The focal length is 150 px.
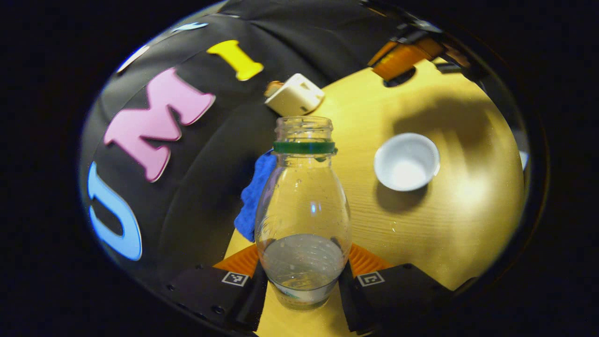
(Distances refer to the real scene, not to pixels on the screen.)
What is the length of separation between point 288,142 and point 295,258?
7.7cm

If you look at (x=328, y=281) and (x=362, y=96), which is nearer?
(x=328, y=281)

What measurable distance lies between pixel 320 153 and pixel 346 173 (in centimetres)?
20.3

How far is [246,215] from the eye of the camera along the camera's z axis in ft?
1.228

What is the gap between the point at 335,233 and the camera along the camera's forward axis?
8.0cm

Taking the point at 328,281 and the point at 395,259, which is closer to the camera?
the point at 328,281

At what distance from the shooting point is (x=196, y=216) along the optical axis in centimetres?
35.5

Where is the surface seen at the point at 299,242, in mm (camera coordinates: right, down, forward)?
(-1, 47, 77)

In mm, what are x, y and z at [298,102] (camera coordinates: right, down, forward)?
(-8, -283, 487)

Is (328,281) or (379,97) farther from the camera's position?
(379,97)

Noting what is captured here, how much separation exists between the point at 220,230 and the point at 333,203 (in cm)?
47.6

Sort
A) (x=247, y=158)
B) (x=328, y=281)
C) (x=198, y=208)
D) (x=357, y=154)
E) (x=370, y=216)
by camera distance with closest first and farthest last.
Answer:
1. (x=328, y=281)
2. (x=370, y=216)
3. (x=357, y=154)
4. (x=198, y=208)
5. (x=247, y=158)

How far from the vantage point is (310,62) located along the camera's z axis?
0.508 metres

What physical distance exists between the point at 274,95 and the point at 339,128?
0.309 m

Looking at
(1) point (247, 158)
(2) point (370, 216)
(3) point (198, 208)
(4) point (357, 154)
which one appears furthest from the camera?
(1) point (247, 158)

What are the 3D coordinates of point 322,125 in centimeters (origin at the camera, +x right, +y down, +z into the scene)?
(1.2, -2.9, 8.0)

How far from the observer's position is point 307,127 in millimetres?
80

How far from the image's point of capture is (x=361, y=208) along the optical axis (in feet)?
0.687

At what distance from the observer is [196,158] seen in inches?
14.22

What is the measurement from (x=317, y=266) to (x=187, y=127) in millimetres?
482

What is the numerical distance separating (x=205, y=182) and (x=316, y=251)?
42.3 centimetres

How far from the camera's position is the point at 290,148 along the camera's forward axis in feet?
0.262

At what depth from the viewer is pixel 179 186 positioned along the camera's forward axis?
1.059ft
